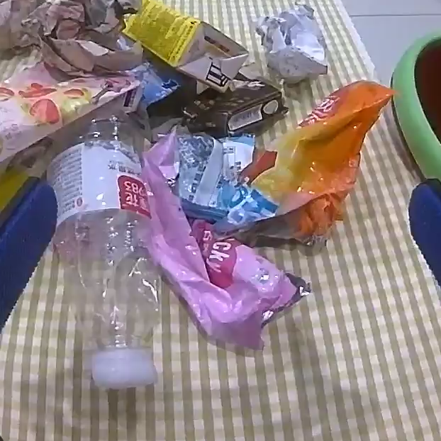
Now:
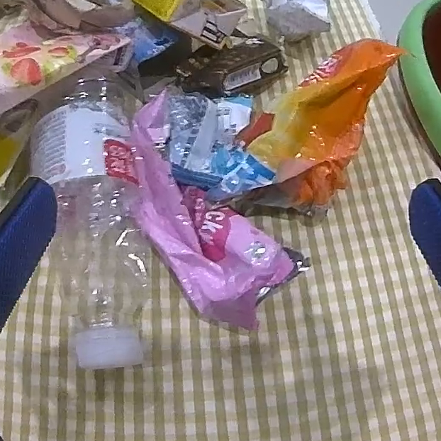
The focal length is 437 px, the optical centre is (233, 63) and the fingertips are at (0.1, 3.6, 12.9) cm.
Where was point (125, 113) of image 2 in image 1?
[136, 151]
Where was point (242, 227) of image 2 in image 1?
[247, 256]
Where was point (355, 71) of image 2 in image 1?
[351, 111]
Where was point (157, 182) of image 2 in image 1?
[168, 215]
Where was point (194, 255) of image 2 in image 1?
[203, 282]
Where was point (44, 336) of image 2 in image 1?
[59, 359]
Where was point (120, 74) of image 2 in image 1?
[130, 114]
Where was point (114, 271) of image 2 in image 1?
[127, 297]
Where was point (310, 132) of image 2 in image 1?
[309, 168]
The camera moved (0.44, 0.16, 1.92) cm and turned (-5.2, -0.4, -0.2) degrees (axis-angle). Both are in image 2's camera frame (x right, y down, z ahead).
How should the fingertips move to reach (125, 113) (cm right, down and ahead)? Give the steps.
Match in image 1: (136, 151)
Lens distortion: small
Without the rotation = (136, 151) rotated by (5.2, 0.4, 0.2) degrees = (140, 110)
Shift in x = 140 - 125 = 15 px
Pixels from centre = 140 - 233 = -93 px
Depth = (focal length * move right - pixels from centre * move ahead) / shift = (437 * 0.44 - (-93) * 1.92) / 15 = (192.28 - (-178.56)) / 15 = 370.84 / 15 = 24.7 cm
Right of the camera: about -6.3 cm
Down from the camera: about 2.9 cm
Offset = (right, down, depth) - fingertips = (-6.3, 2.9, 24.7) - (0.1, 3.6, 12.9) = (-6.4, -0.7, 11.8) cm
Would the fingertips close on that exact spot? no
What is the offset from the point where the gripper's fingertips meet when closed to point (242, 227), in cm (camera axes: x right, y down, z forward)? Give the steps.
Match in image 1: (247, 256)
Lens distortion: too large to triangulate
Estimated depth: about 20.3 cm
Right of the camera: about 0.4 cm
Down from the camera: about 8.0 cm
Offset = (right, down, depth) - fingertips = (0.4, 8.0, 20.3) - (0.1, 3.6, 12.9) = (0.3, 4.4, 7.4) cm
Would the fingertips close on that exact spot? no
